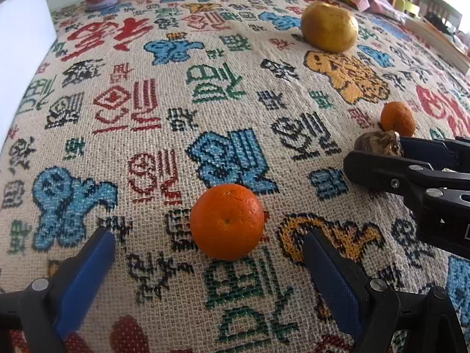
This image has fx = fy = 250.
Query: In which direction, rightward or leftward from the camera, would a sideways sweep of the smaller mandarin at (226, 216) bring it into contact with the big yellow-green round fruit at (327, 27)?
Result: rightward
Query: If the image is given a quarter turn clockwise, would the smaller mandarin at (226, 216) end up below or above the big yellow-green round fruit at (327, 27)?
Result: above
